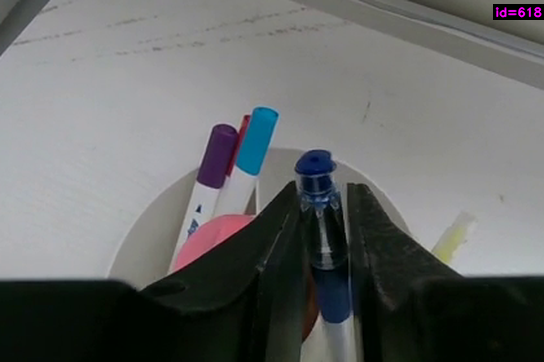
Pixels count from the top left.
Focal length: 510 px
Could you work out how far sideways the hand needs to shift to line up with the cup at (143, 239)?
left 9 centimeters
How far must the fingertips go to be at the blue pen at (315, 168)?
3 centimeters
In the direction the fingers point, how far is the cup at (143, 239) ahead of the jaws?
4 centimeters
